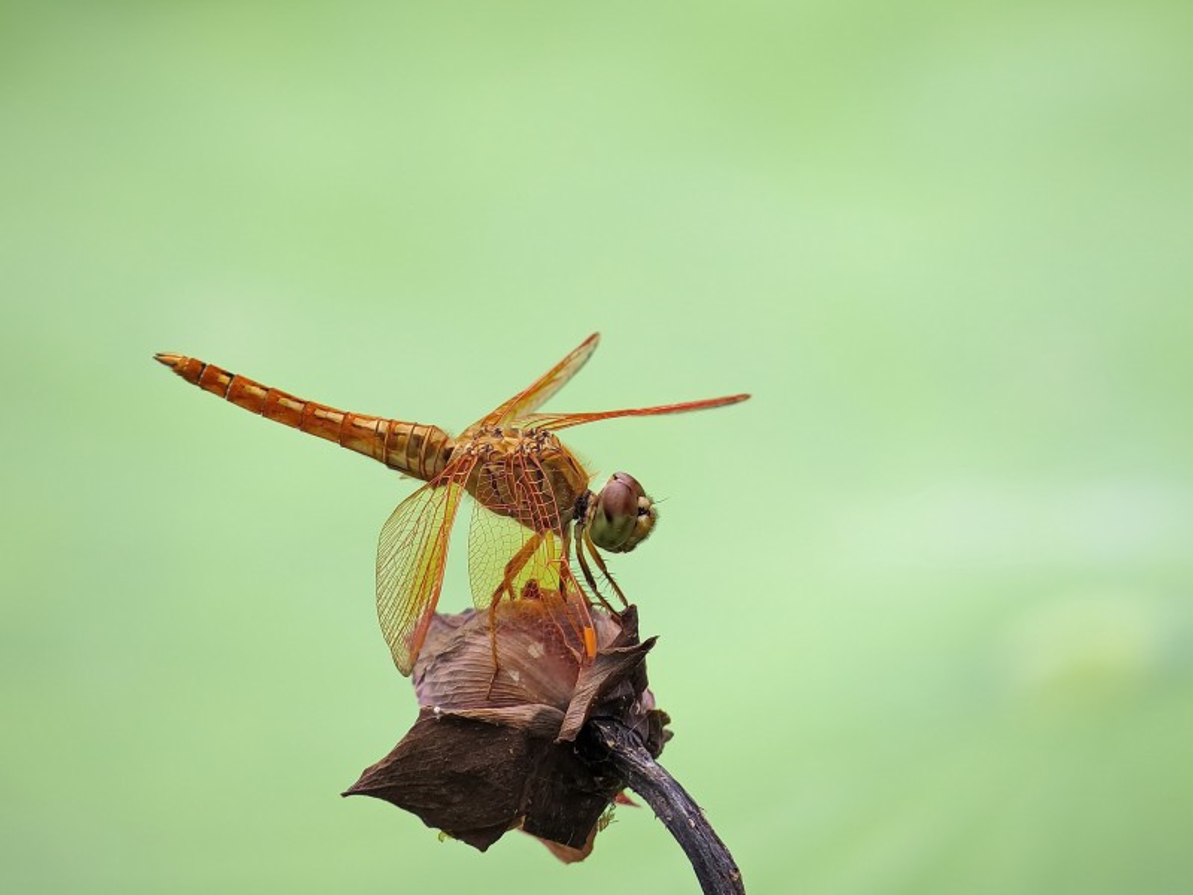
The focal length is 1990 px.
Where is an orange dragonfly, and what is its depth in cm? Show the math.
Location: (500, 485)
Opposite edges: (155, 355), (643, 539)
Span in pixels = √((643 - 155)² + (539 - 355)²) = 522 px
True span ≈ 4.1 cm
Depth = focal length × true span / span in pixels = 1990 × 4.1 / 522 = 15.6 cm
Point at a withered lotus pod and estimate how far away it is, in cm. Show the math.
Location: (518, 725)
Opposite edges: (407, 809), (637, 633)
Span in pixels = √((637 - 407)² + (809 - 633)²) = 290 px
True span ≈ 1.8 cm
Depth = focal length × true span / span in pixels = 1990 × 1.8 / 290 = 12.4 cm
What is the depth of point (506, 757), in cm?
12.3
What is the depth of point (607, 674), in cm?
12.3
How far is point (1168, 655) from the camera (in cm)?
16.8
